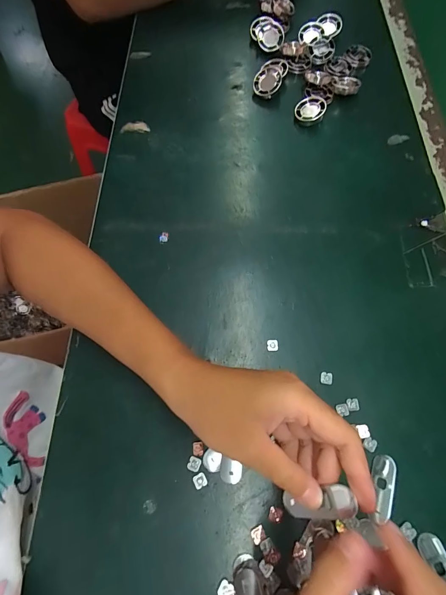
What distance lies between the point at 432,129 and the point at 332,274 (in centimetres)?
27.4

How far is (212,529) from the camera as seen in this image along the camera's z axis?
0.235m

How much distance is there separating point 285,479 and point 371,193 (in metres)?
0.314

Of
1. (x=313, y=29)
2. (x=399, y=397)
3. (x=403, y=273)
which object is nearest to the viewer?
(x=399, y=397)

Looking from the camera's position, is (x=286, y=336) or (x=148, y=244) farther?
(x=148, y=244)

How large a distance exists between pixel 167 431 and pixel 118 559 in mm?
94

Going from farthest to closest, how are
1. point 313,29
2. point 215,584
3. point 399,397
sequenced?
1. point 313,29
2. point 399,397
3. point 215,584

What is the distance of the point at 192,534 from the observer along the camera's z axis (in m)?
0.234

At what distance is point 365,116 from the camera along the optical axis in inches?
15.72

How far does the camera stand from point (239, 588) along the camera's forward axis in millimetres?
220

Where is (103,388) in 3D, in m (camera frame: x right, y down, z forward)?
(-0.106, 0.081, 0.267)

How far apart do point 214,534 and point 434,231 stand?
37.1 centimetres

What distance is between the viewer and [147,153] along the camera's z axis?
0.378m

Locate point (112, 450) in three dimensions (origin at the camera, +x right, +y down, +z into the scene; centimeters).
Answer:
(-9.3, 12.8, 25.2)

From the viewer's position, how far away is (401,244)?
32.7 centimetres

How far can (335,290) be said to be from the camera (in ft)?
1.014

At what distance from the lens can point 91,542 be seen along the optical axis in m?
0.231

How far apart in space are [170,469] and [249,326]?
14.1cm

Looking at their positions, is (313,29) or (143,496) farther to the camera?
(313,29)

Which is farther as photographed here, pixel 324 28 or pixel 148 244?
pixel 324 28

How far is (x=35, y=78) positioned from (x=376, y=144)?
6.496 feet

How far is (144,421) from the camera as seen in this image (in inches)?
10.11

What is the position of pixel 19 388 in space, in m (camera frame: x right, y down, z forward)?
(-0.219, 0.098, 0.322)
